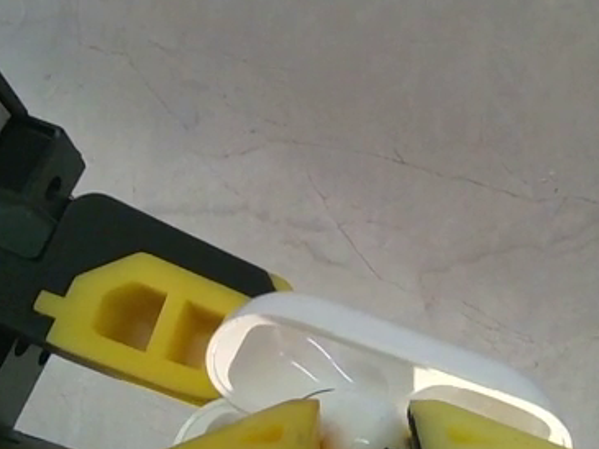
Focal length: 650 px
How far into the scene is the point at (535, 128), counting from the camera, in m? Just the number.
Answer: 0.252
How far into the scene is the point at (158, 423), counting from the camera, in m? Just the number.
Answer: 0.320
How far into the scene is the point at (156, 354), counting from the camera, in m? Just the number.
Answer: 0.110
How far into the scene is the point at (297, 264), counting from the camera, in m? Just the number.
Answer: 0.294
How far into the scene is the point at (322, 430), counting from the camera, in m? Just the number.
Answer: 0.101
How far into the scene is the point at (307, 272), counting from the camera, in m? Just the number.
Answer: 0.292
